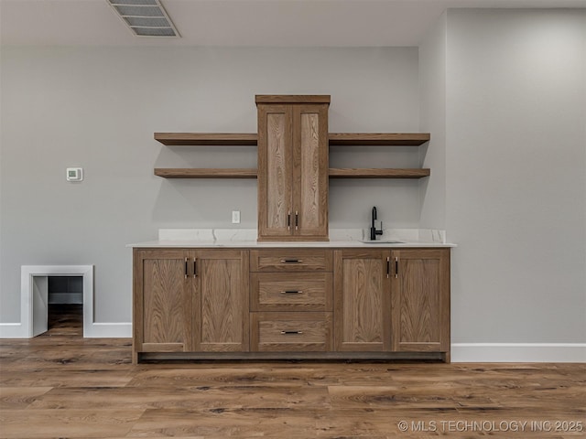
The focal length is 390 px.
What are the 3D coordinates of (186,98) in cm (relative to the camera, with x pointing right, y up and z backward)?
(-97, 110, -357)

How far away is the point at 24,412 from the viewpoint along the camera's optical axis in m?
2.14

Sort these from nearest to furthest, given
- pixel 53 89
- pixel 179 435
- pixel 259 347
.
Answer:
pixel 179 435
pixel 259 347
pixel 53 89

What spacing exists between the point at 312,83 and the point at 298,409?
2.67 m

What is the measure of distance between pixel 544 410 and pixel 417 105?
253cm

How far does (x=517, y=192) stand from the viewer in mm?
2943

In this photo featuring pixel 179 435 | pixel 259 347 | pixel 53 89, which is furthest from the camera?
pixel 53 89

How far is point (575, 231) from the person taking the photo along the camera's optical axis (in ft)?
9.66

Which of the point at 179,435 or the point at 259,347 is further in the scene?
the point at 259,347

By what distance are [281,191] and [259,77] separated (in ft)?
3.76

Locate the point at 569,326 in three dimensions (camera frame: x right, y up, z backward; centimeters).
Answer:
(206, -80, -294)

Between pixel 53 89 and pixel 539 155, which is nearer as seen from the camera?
pixel 539 155

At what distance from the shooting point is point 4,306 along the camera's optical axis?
355cm

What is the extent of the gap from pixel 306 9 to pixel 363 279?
2.05 meters

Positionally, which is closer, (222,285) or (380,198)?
(222,285)

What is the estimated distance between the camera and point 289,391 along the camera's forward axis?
2402 mm

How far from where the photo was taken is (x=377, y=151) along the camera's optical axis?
3.57 metres

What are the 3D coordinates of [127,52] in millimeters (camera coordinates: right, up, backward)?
(-1494, 1511, -3562)

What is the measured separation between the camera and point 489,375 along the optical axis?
267 centimetres

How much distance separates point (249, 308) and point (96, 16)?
2.53m

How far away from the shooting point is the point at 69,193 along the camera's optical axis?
140 inches

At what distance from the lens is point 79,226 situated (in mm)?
3568

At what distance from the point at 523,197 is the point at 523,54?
107 cm
